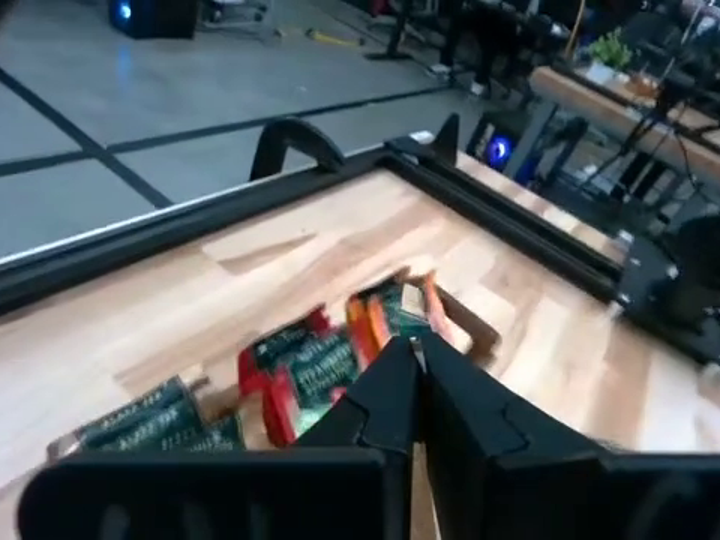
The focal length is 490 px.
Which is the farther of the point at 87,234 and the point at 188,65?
the point at 188,65

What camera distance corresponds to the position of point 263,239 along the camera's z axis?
0.413 m

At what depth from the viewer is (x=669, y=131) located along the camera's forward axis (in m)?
1.481

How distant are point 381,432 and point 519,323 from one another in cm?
40.0

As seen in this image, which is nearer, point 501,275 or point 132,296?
point 132,296

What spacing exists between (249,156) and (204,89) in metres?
0.708

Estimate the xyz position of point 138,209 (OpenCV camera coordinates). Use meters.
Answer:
(-0.756, -0.207, 1.679)

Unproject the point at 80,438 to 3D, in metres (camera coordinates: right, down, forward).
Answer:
(-0.097, 0.059, 0.169)

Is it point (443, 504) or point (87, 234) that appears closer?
point (443, 504)

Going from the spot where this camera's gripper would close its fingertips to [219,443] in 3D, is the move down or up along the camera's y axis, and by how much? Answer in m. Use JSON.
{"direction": "down", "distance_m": 0.046}

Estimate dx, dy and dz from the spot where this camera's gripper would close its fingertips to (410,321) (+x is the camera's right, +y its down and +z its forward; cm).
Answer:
(1.7, 1.1, 18.1)

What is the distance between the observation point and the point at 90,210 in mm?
1598

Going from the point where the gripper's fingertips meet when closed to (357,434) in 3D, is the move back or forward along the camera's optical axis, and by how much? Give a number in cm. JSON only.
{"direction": "back", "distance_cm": 4.5}

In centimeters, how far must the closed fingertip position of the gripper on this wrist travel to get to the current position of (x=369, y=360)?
15.0

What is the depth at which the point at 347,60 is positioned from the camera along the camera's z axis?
393.1 centimetres

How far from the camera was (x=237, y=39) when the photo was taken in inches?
136.61

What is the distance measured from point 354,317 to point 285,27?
4.314 metres

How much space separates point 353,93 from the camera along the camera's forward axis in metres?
3.340

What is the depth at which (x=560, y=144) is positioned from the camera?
2.492 m

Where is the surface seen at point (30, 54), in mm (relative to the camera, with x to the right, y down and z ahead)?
(-1550, -1014, 2321)

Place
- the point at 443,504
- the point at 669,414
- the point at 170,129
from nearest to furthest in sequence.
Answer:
the point at 443,504 → the point at 669,414 → the point at 170,129

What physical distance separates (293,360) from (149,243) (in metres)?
0.181

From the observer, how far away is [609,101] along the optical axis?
1.569 meters

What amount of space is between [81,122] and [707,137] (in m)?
2.353

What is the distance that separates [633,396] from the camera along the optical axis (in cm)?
40.6

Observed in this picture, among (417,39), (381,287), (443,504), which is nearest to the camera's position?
(443,504)

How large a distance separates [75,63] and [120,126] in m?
0.632
